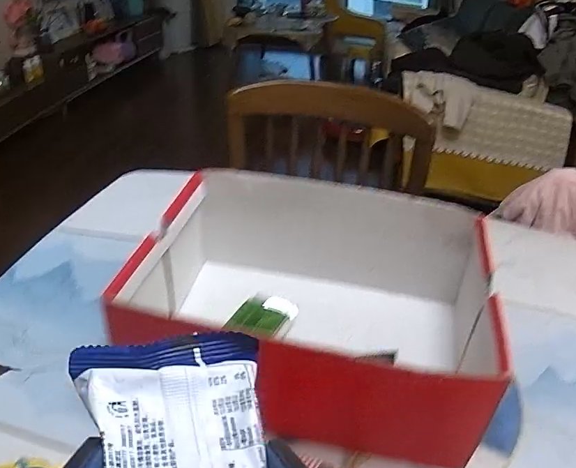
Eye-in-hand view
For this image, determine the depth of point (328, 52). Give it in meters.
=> 4.319 meters
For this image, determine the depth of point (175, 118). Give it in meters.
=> 3.171 meters
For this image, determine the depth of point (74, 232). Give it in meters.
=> 0.610 meters
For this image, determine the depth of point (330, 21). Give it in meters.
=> 3.988 meters
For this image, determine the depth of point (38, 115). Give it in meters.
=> 2.823 meters
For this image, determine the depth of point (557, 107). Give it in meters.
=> 1.876 meters
